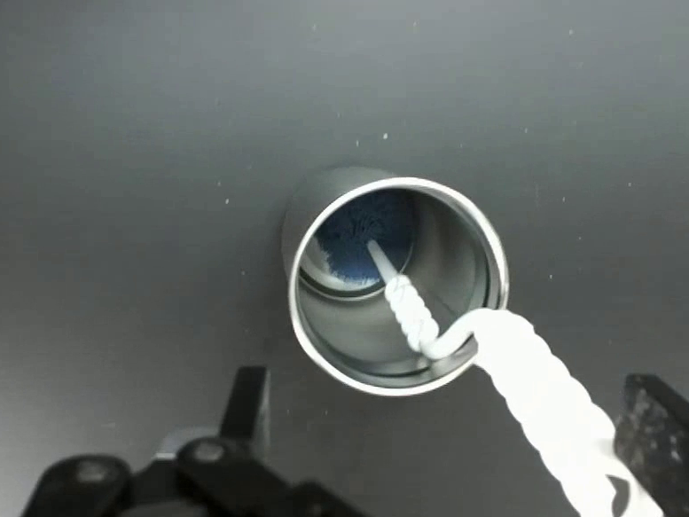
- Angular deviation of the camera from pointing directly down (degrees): 9
